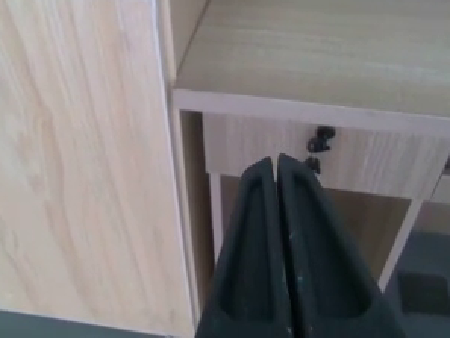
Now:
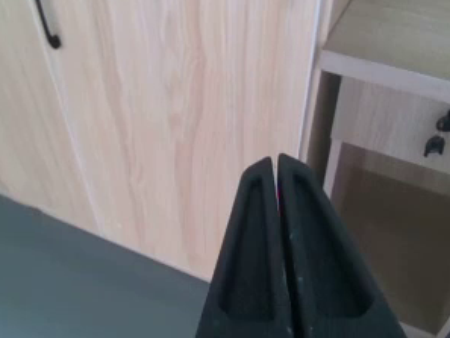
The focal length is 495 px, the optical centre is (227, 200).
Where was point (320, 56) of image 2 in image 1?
[173, 96]
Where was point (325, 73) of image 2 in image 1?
[183, 112]
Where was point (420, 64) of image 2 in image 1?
[277, 88]
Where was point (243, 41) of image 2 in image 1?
[86, 91]
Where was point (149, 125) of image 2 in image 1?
[9, 190]
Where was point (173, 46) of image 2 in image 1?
[11, 106]
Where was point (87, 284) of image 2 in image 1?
out of view
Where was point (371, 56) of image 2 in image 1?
[227, 87]
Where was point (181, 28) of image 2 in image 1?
[13, 86]
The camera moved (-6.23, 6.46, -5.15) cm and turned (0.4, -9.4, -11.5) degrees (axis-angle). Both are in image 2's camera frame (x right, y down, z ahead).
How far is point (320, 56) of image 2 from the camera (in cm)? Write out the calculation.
Match in image 1: (173, 96)
Lens distortion: small
Corrected for the turn = (173, 96) rotated by (-0.4, 9.4, 11.5) degrees = (275, 99)
Disparity in x = 275 − 320 = -45 px
Pixels from centre = 275 − 227 = 48 px
Depth = (focal length × move right − pixels from centre × move ahead) ÷ disparity = (495 × (-6.23) − 48 × (-5.15)) ÷ (-45) = (-3083.85 − (-247.2)) ÷ (-45) = -2836.65 ÷ (-45) = 63.0 cm
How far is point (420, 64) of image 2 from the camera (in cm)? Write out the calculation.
Match in image 1: (277, 88)
Lens distortion: small
Corrected for the turn = (277, 88) rotated by (-0.4, 9.4, 11.5) degrees = (383, 109)
Disparity in y = 109 − 64 = 45 px
Pixels from centre = 109 − 200 = -91 px
Depth = (focal length × move down − pixels from centre × move ahead) ÷ disparity = (495 × 6.46 − (-91) × (-5.15)) ÷ 45 = (3197.7 − 468.65) ÷ 45 = 2729.05 ÷ 45 = 60.6 cm
